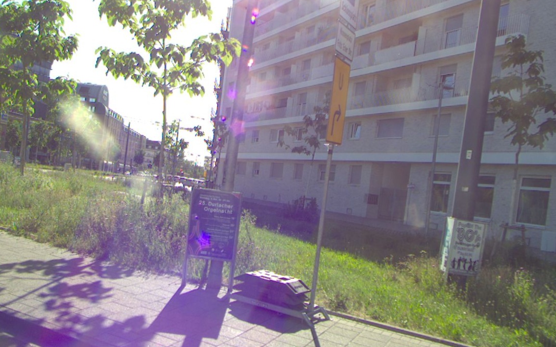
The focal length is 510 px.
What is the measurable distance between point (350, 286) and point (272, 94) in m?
40.0

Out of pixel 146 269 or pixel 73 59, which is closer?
pixel 146 269

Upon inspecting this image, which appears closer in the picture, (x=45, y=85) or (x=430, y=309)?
(x=430, y=309)

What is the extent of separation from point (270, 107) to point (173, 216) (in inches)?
1545

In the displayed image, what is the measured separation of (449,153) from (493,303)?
23.5m

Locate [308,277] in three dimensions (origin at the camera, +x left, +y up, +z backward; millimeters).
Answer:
(-466, -1629, -8340)

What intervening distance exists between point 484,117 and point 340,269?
3.58 metres

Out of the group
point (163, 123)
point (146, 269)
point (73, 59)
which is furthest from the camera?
point (73, 59)

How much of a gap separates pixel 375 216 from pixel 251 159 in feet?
56.2

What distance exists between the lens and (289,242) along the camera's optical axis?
42.3ft

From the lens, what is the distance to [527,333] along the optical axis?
647 centimetres

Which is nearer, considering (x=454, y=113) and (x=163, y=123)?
(x=163, y=123)

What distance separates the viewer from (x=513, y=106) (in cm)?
1527

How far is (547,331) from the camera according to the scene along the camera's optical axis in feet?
22.5

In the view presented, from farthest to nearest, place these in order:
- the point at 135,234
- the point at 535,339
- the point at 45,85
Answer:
1. the point at 45,85
2. the point at 135,234
3. the point at 535,339

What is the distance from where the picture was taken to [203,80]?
1116cm

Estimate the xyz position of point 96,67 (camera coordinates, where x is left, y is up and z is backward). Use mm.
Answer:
(3839, 2163, -10343)

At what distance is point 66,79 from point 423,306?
11454 mm

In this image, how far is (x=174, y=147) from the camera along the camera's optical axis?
134ft

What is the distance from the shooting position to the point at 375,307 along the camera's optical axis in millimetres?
7009

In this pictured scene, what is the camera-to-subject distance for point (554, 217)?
83.7 feet

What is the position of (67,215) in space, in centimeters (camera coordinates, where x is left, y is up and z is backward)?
(391, -74, -895)

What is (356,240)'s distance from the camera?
16.8 metres
